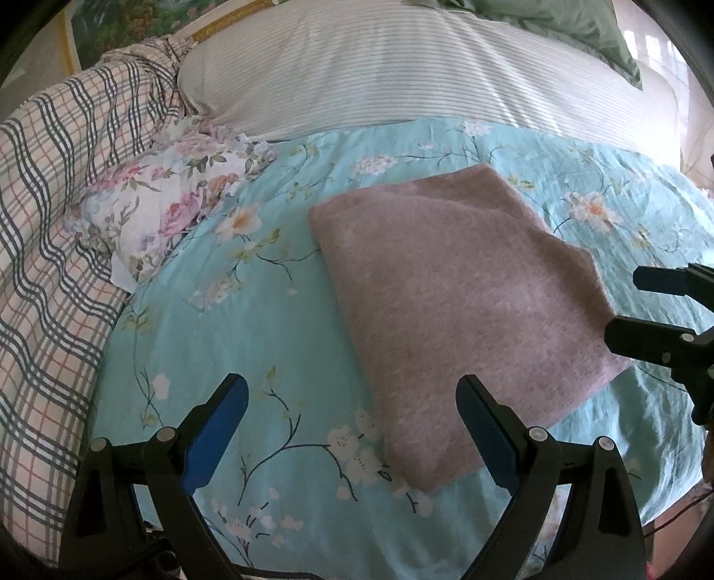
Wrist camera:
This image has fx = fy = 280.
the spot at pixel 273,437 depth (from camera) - 0.202 m
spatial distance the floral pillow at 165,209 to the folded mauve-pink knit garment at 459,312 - 0.511 m
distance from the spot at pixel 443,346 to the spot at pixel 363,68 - 0.565 m
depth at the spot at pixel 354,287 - 0.237 m
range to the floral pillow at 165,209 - 0.410 m
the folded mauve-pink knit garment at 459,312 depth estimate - 0.199 m
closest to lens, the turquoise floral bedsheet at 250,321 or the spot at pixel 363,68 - The turquoise floral bedsheet at 250,321
